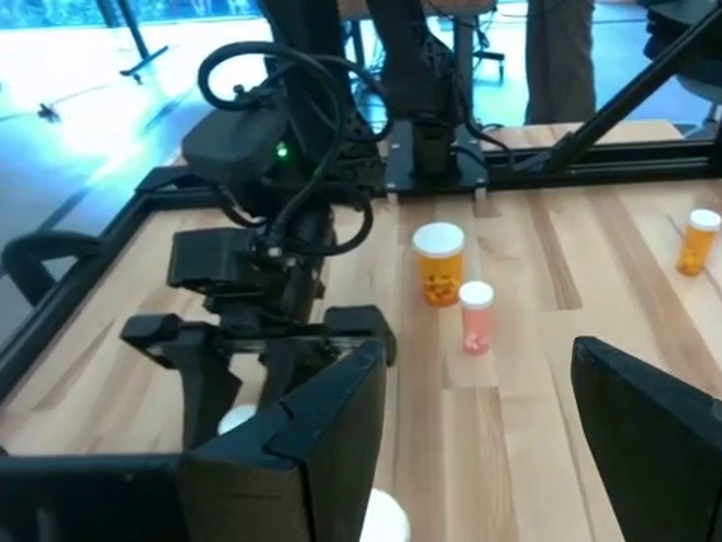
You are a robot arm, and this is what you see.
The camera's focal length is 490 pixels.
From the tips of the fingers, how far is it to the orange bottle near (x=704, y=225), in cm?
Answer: Around 40.3 cm
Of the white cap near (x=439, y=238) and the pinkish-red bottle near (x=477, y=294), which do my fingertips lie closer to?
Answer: The pinkish-red bottle
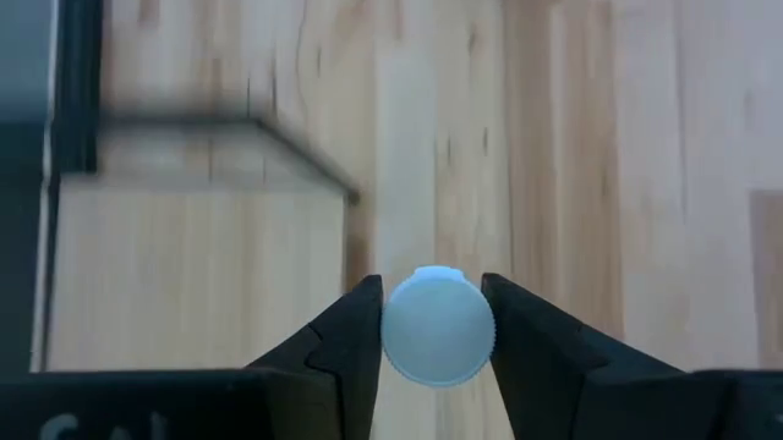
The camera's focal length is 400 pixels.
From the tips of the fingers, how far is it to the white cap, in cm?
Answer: Around 1.9 cm
